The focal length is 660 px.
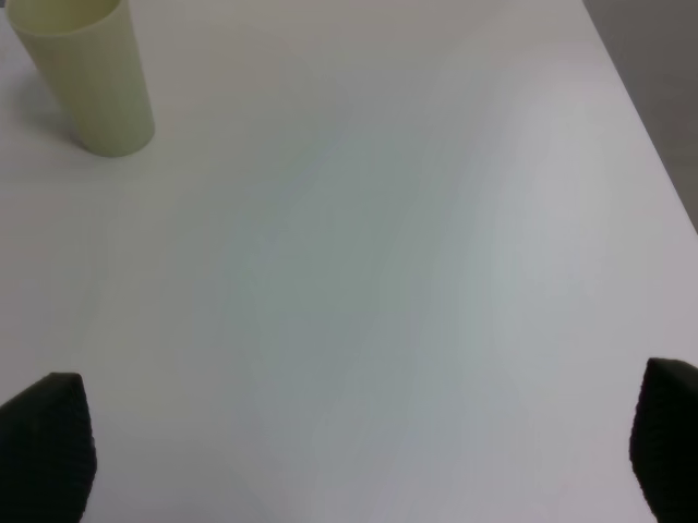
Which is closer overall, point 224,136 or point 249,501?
point 249,501

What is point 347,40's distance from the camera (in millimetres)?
519

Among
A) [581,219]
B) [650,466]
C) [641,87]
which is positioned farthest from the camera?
[641,87]

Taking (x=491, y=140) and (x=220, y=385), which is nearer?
(x=220, y=385)

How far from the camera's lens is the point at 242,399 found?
0.331 m

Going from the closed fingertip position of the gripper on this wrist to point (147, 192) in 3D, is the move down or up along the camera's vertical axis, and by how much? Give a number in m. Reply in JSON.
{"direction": "up", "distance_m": 0.073}

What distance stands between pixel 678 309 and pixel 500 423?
13.4 centimetres

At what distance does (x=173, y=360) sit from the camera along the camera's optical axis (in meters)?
0.342

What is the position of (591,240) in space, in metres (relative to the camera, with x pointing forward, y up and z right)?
(0.411, 0.014, 0.148)

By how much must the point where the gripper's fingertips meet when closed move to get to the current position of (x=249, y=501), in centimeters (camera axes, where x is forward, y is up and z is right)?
(18.2, -7.8, -4.9)

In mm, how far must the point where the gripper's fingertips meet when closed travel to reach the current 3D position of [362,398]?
219

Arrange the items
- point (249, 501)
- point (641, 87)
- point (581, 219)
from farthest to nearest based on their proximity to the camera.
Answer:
point (641, 87)
point (581, 219)
point (249, 501)

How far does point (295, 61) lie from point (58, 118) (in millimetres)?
171

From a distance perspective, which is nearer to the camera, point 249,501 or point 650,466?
point 650,466

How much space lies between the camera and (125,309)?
0.358 m

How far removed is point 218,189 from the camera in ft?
1.367

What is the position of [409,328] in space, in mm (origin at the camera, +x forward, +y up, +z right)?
(363, -36, 32)

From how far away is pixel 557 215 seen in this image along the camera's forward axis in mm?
422

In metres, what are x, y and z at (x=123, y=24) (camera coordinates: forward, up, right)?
(0.353, 0.125, -0.120)

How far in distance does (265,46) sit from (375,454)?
0.328 meters

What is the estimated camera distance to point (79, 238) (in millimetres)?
386

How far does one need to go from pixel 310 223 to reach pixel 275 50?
17.4 centimetres

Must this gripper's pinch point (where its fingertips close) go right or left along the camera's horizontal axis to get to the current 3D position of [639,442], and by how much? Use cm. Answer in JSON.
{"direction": "right", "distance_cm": 5.0}

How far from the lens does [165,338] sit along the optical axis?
349 millimetres

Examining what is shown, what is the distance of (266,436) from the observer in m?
0.320

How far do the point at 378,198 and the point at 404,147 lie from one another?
0.051 m

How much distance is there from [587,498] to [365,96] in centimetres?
30.1
